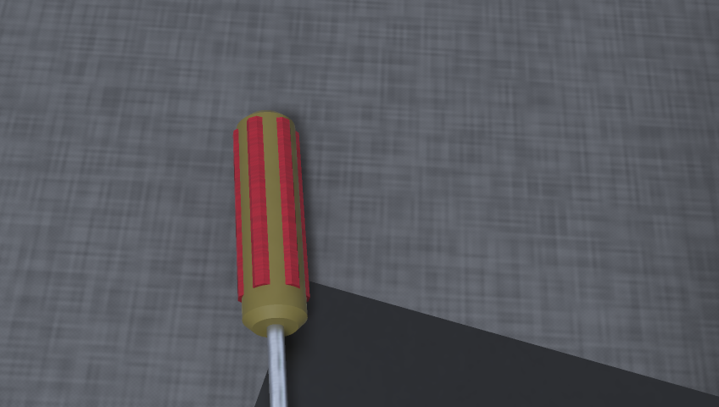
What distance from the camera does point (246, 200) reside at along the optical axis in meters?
0.37

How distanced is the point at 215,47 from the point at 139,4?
0.04m

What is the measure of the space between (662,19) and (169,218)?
206 mm

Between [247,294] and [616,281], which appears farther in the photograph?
[616,281]

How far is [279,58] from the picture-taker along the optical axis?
423mm

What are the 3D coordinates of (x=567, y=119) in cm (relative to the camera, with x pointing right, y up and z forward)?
(7.6, 3.0, 41.5)

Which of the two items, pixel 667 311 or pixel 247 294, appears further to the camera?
pixel 667 311

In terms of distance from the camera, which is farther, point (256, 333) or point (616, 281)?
point (616, 281)

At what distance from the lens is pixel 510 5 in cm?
44.2

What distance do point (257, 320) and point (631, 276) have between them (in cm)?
12.7

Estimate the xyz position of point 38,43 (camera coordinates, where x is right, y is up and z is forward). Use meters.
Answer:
(-0.119, 0.059, 0.421)

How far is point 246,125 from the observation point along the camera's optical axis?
1.256ft

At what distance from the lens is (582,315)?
37.4 cm

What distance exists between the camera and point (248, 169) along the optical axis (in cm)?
37.3

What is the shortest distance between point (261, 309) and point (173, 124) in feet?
0.30

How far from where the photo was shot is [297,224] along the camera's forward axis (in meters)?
0.37

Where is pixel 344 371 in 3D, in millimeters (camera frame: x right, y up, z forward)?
(-5, -53, 358)

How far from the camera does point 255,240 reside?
357 millimetres

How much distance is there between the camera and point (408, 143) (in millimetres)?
406

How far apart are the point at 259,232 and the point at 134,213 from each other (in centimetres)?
5.2

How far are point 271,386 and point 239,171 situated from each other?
76mm
